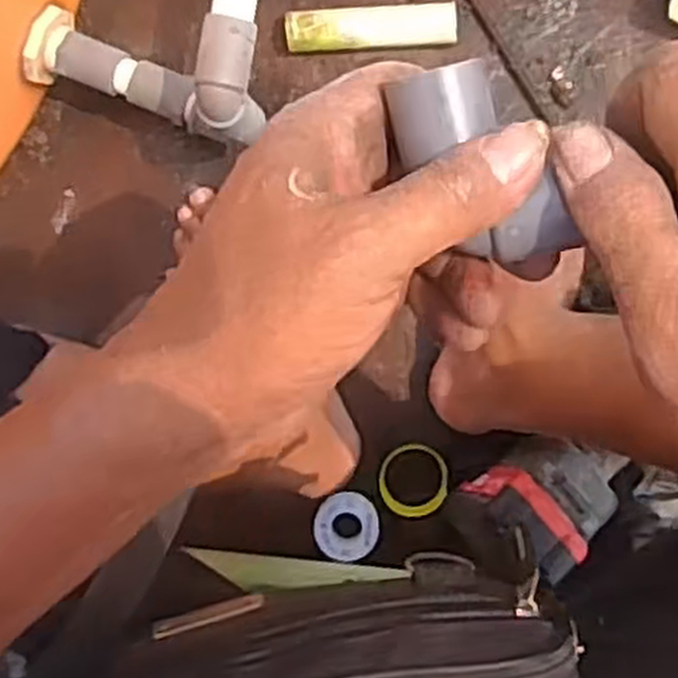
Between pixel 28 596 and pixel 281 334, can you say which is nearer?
pixel 281 334

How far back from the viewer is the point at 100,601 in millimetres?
407

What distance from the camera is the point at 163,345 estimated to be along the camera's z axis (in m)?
0.250

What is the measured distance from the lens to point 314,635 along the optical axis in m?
0.356

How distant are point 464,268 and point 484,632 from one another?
144 millimetres

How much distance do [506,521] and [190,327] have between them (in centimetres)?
43.2

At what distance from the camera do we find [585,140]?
0.264 metres

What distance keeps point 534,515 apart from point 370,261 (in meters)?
0.428

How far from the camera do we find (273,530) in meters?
0.734

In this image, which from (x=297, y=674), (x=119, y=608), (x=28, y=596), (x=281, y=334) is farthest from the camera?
(x=119, y=608)

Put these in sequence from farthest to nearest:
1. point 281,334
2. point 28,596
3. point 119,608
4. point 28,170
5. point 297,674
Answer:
point 28,170
point 119,608
point 297,674
point 28,596
point 281,334

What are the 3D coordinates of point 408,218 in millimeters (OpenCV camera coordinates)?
(19, -33, 247)

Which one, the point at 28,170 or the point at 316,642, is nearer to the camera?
the point at 316,642

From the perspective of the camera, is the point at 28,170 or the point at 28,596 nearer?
the point at 28,596

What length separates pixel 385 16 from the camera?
706 mm

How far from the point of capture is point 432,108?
275mm

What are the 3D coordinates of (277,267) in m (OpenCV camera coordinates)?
(-0.016, -0.020, 0.245)

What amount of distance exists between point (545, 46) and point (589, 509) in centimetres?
36.9

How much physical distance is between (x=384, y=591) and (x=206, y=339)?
0.181 metres

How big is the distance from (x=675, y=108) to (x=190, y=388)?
6.10 inches

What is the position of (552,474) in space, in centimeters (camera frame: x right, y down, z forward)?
(15.2, 9.6, 64.9)

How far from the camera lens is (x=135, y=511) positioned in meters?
0.282

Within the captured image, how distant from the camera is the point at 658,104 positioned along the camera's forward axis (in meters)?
0.252
